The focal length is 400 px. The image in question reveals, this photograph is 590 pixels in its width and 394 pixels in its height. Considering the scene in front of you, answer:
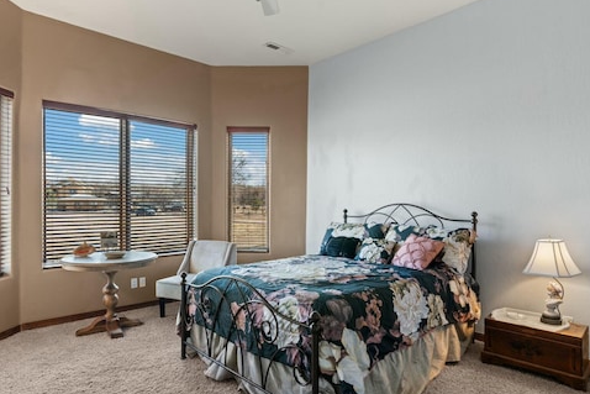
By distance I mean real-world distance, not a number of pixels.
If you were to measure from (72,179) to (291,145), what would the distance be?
2.78m

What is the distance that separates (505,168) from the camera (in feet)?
12.2

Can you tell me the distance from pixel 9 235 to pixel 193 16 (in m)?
2.94

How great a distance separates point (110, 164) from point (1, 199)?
116 centimetres

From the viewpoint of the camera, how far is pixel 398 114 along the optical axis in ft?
15.2

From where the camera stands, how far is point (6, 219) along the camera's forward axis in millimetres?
4049

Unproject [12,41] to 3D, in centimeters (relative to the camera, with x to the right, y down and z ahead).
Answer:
(-283, -156, 406)

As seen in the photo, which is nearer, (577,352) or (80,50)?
(577,352)

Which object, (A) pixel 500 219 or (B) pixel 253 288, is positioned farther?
(A) pixel 500 219

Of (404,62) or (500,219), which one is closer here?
(500,219)

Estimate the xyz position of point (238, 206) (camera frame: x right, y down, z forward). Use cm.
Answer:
(-81, 15, 574)

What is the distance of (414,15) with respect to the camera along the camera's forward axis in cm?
422

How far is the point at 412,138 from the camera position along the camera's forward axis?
447cm

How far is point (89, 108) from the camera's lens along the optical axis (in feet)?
15.2

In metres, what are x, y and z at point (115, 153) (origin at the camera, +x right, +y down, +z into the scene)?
(-2.18, -0.52, 4.87)

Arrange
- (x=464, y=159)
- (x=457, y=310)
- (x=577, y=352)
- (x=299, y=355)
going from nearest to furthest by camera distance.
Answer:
(x=299, y=355) < (x=577, y=352) < (x=457, y=310) < (x=464, y=159)

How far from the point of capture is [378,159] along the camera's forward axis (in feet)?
15.7

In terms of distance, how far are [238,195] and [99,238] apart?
75.1 inches

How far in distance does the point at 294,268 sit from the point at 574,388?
2.25 metres

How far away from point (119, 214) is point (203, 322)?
7.78 feet

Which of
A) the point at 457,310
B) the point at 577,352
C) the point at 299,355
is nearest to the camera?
the point at 299,355

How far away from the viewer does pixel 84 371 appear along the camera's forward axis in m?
3.15

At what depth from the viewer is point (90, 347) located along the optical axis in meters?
3.66
